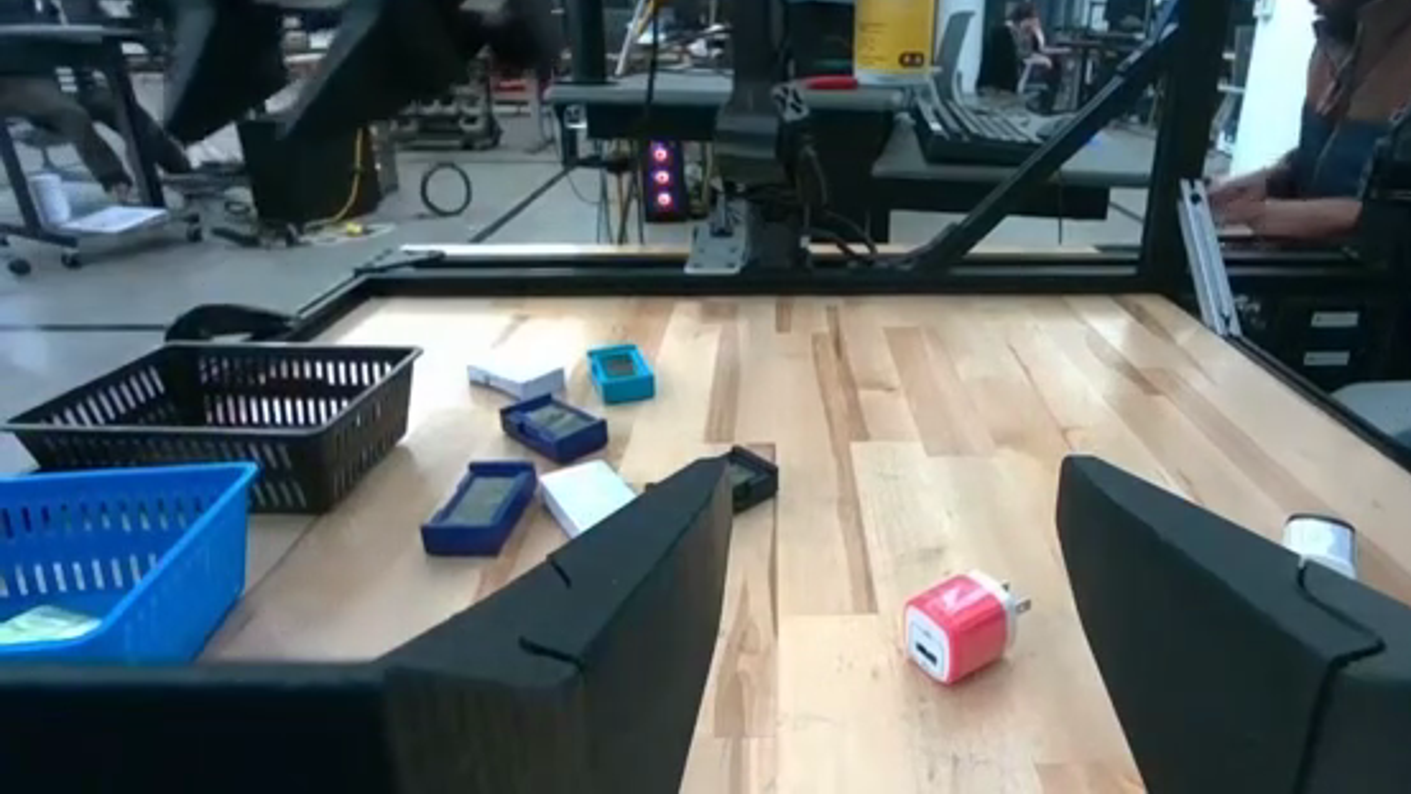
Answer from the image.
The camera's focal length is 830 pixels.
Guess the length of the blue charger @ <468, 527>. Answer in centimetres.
6.3
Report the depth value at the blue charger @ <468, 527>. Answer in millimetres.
384
